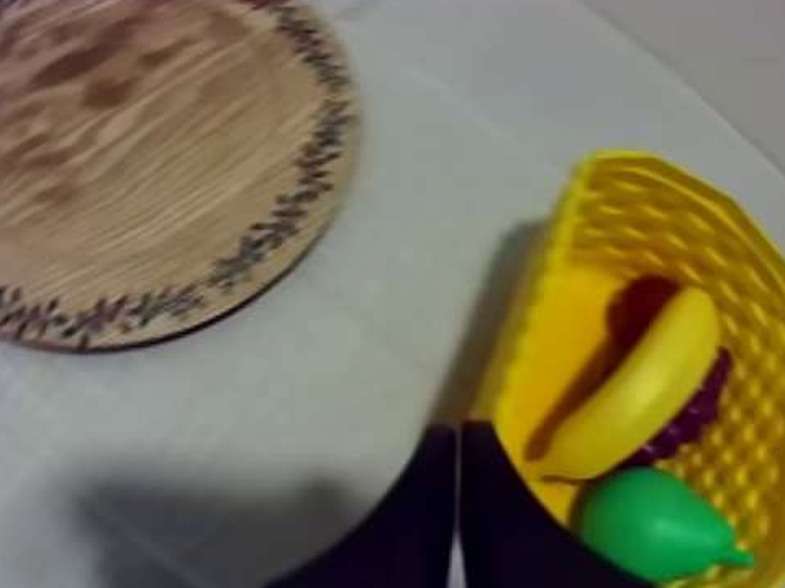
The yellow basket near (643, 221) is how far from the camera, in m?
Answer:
0.362
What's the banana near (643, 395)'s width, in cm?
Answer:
3.6
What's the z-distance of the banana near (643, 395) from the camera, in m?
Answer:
0.300
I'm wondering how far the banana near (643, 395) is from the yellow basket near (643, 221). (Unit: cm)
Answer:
11.2
